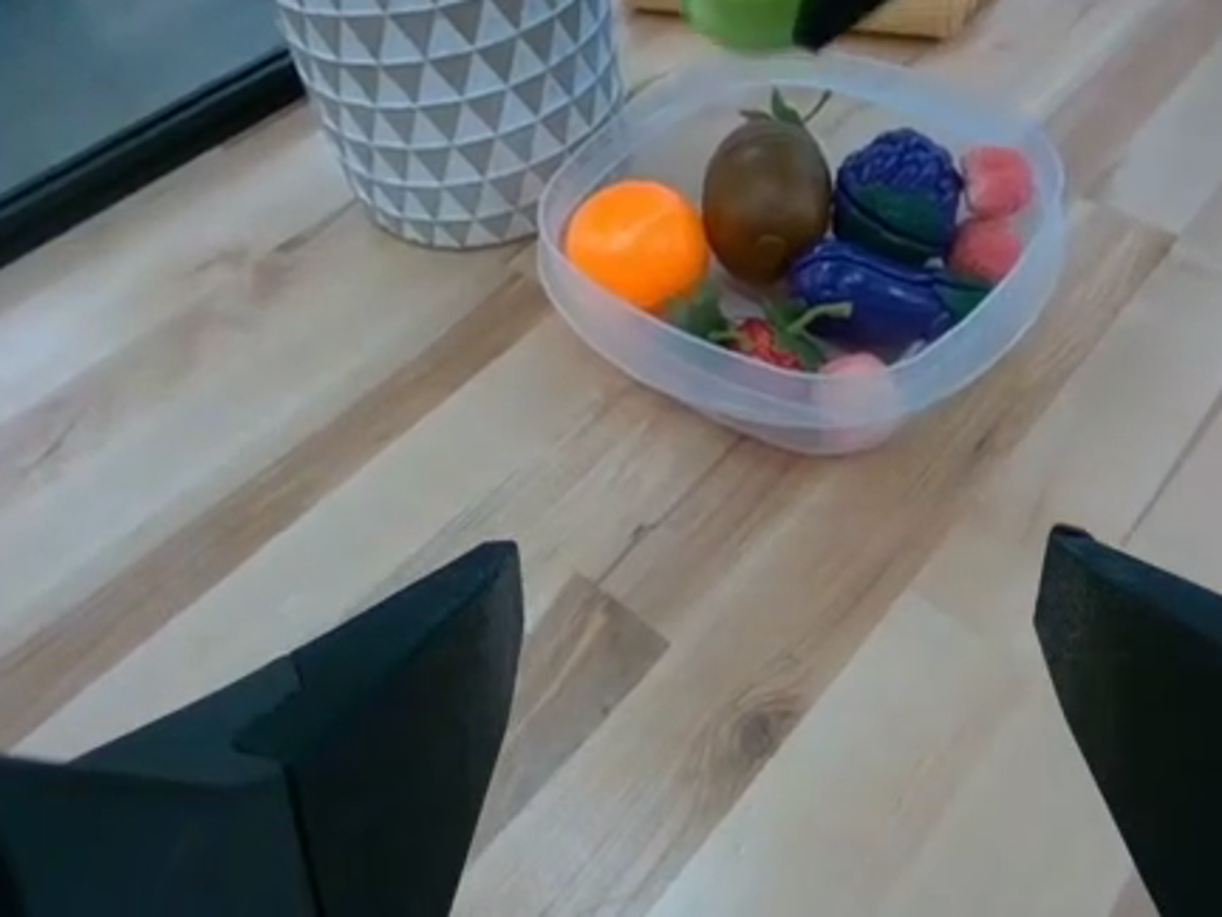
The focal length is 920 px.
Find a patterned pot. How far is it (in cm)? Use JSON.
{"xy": [448, 35], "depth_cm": 32.1}
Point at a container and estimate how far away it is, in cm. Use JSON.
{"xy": [807, 411], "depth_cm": 28.1}
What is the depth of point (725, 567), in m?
0.292
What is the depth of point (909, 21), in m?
0.466
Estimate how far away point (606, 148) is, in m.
0.379
